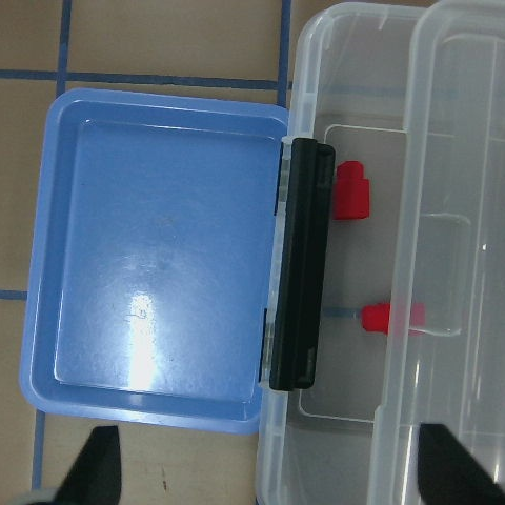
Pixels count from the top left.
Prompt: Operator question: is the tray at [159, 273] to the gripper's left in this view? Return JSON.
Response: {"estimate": true}

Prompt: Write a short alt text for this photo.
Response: A blue tray beside a clear plastic container holding two small red objects, seen from above.

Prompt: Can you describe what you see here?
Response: I see a shallow blue tray and a clear plastic bin side by side on a tan surface with dark blue lines, with a black bar along the edge between them and two red pieces inside the bin.

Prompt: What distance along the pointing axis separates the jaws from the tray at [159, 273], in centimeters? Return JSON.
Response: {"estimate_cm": 36.3}

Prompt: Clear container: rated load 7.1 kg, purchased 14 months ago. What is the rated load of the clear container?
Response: 7.1 kg

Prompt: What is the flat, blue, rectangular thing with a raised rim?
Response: It is an empty shallow blue tray.

